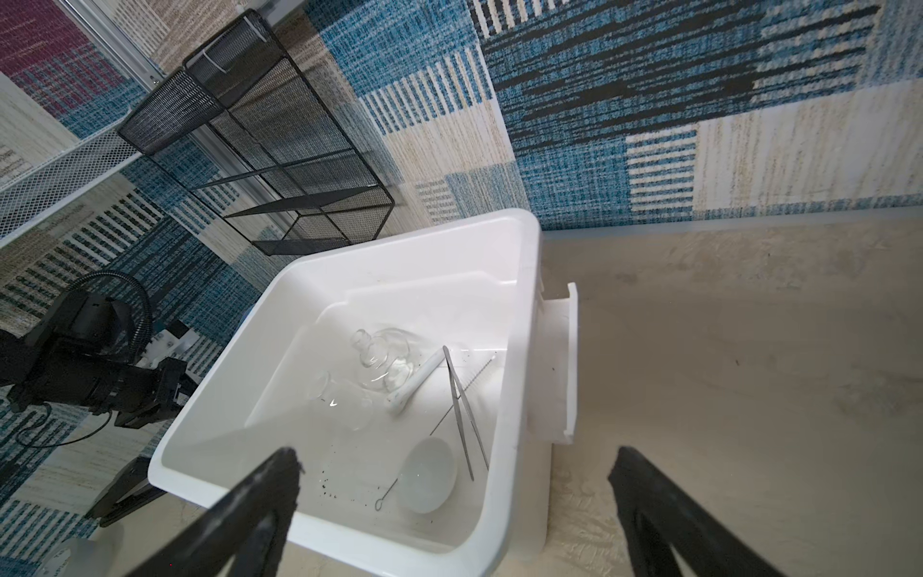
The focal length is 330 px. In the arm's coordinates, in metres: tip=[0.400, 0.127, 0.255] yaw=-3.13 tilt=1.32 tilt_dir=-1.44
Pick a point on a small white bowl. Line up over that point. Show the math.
Small white bowl: at (430, 470)
Going straight down, the gripper lands at: (522, 530)
Offset right in the picture ≈ -0.130 m
Offset up in the picture ≈ 0.093 m
Picture right, in the arm's axes = (cos(yaw), sin(yaw)) = (cos(-3.13), sin(-3.13)) = (-1.000, -0.012)
Picture up, in the arm's axes = (-sin(yaw), cos(yaw)) = (0.012, -1.000)
Move = offset right × picture right + offset up × picture up = -0.130 × (-1.000, -0.012) + 0.093 × (0.012, -1.000) = (0.131, -0.091) m
Target = tip + move = (0.400, 0.127) + (0.131, -0.091) = (0.531, 0.036) m
Length of the move = √(0.131² + (-0.091)²) = 0.160 m
Lined up to begin with (within 0.02 m)? 0.160 ≥ 0.02, so no
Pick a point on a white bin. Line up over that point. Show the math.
White bin: at (450, 283)
Going straight down, the gripper lands at: (522, 530)
Offset right in the picture ≈ -0.058 m
Offset up in the picture ≈ 0.225 m
Picture right, in the arm's axes = (cos(yaw), sin(yaw)) = (cos(-3.13), sin(-3.13)) = (-1.000, -0.012)
Picture up, in the arm's axes = (-sin(yaw), cos(yaw)) = (0.012, -1.000)
Move = offset right × picture right + offset up × picture up = -0.058 × (-1.000, -0.012) + 0.225 × (0.012, -1.000) = (0.061, -0.224) m
Target = tip + move = (0.400, 0.127) + (0.061, -0.224) = (0.461, -0.097) m
Length of the move = √(0.061² + (-0.224)²) = 0.232 m
Lined up to begin with (within 0.02 m)? 0.232 ≥ 0.02, so no
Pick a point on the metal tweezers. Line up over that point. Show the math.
Metal tweezers: at (453, 375)
Going straight down, the gripper lands at: (522, 530)
Offset right in the picture ≈ -0.102 m
Offset up in the picture ≈ 0.188 m
Picture right, in the arm's axes = (cos(yaw), sin(yaw)) = (cos(-3.13), sin(-3.13)) = (-1.000, -0.012)
Picture up, in the arm's axes = (-sin(yaw), cos(yaw)) = (0.012, -1.000)
Move = offset right × picture right + offset up × picture up = -0.102 × (-1.000, -0.012) + 0.188 × (0.012, -1.000) = (0.104, -0.187) m
Target = tip + move = (0.400, 0.127) + (0.104, -0.187) = (0.504, -0.060) m
Length of the move = √(0.104² + (-0.187)²) = 0.214 m
Lined up to begin with (within 0.02 m)? 0.214 ≥ 0.02, so no
